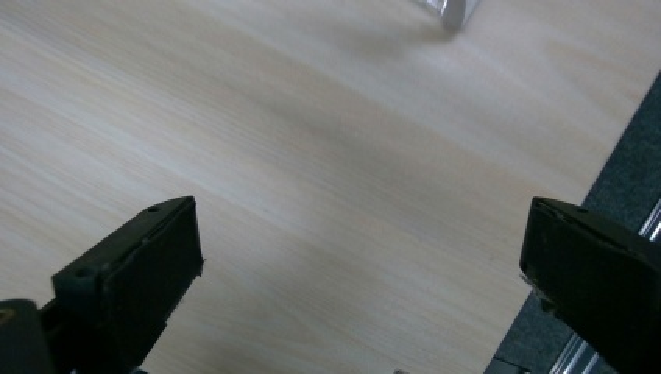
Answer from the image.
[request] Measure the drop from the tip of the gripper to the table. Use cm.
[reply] 6.6 centimetres
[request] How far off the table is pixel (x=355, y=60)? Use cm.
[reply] 0.0 centimetres
